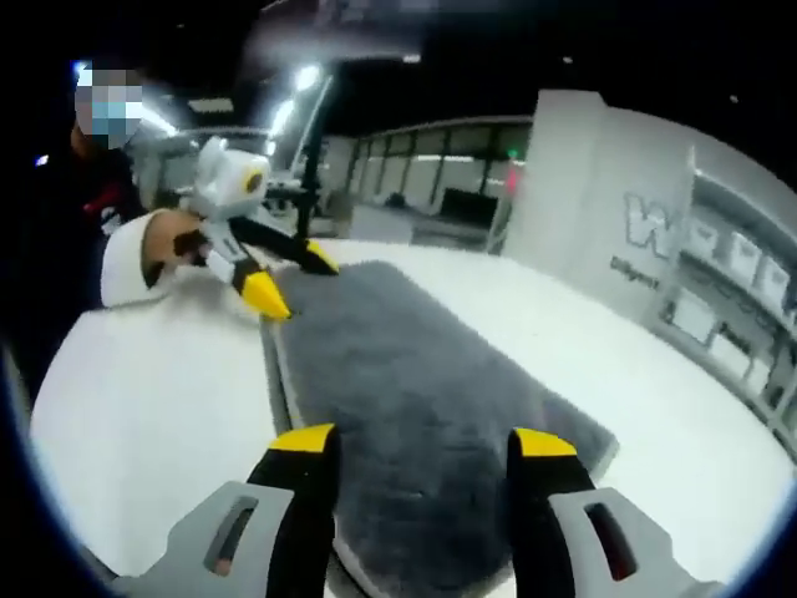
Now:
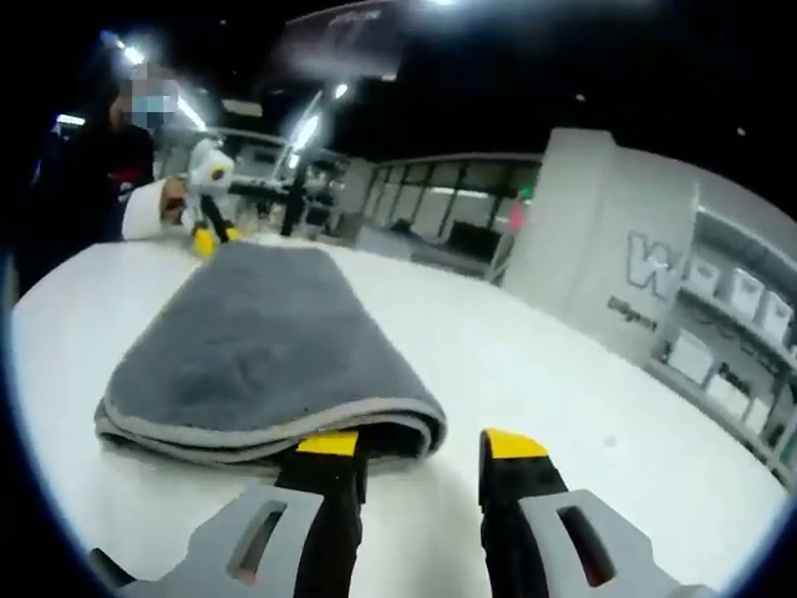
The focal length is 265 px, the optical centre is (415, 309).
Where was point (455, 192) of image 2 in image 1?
[441, 158]
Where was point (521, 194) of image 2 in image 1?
[511, 157]
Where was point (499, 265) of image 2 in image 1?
[499, 232]
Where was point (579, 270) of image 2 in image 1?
[579, 232]
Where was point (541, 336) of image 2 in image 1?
[582, 320]
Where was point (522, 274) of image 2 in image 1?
[523, 240]
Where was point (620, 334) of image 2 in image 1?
[625, 295]
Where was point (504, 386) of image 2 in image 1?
[593, 387]
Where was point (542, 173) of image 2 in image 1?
[533, 137]
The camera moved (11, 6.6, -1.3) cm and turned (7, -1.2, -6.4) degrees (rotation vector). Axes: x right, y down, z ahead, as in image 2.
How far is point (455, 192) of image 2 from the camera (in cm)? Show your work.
In image 1: (441, 158)
Lens distortion: too large to triangulate
Depth by eye: about 417.8 cm
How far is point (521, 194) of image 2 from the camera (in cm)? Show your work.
In image 1: (511, 157)
Lens distortion: too large to triangulate
Depth by eye: about 324.5 cm
